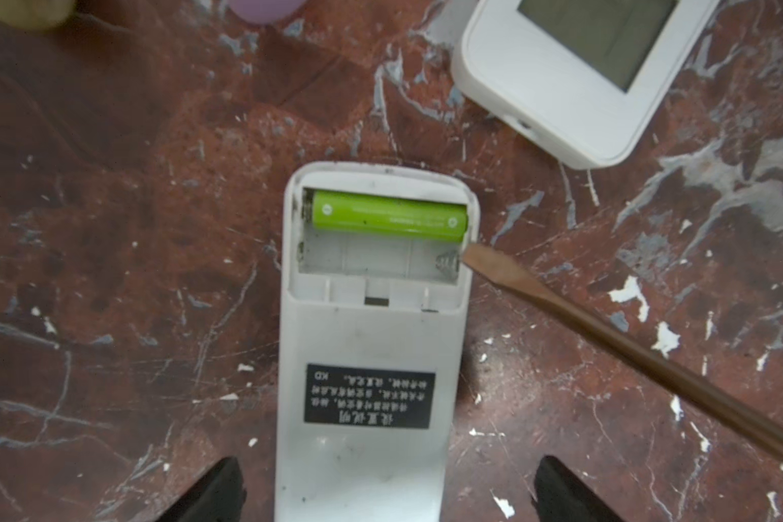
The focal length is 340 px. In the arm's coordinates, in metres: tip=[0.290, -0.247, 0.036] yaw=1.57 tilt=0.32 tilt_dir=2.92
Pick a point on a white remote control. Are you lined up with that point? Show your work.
White remote control: at (361, 481)
Where the gripper would land: (382, 456)
Offset right in the image ≈ -0.006 m
Offset up in the image ≈ -0.008 m
Image right, in the arm's axes = (cos(yaw), sin(yaw)) = (cos(1.57), sin(1.57)) = (0.001, 1.000)
Image up, in the arm's axes = (-sin(yaw), cos(yaw)) = (-1.000, 0.001)
Move = offset right · image right + offset up · image up = -0.006 · (0.001, 1.000) + (-0.008) · (-1.000, 0.001) = (0.008, -0.006) m
Target = tip + move = (0.290, -0.247) + (0.008, -0.006) = (0.298, -0.253) m
Distance to move = √(0.008² + (-0.006)²) = 0.010 m
Lined up (within 0.02 m)? 0.010 < 0.02, so yes
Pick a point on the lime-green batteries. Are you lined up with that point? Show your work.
Lime-green batteries: at (387, 222)
Where the gripper would land: (382, 456)
Offset right in the image ≈ 0.002 m
Offset up in the image ≈ 0.066 m
Image right, in the arm's axes = (cos(yaw), sin(yaw)) = (cos(1.57), sin(1.57)) = (0.001, 1.000)
Image up, in the arm's axes = (-sin(yaw), cos(yaw)) = (-1.000, 0.001)
Move = offset right · image right + offset up · image up = 0.002 · (0.001, 1.000) + 0.066 · (-1.000, 0.001) = (-0.066, 0.002) m
Target = tip + move = (0.290, -0.247) + (-0.066, 0.002) = (0.224, -0.245) m
Distance to move = √((-0.066)² + 0.002²) = 0.066 m
Lined up (within 0.02 m)? 0.066 ≥ 0.02, so no
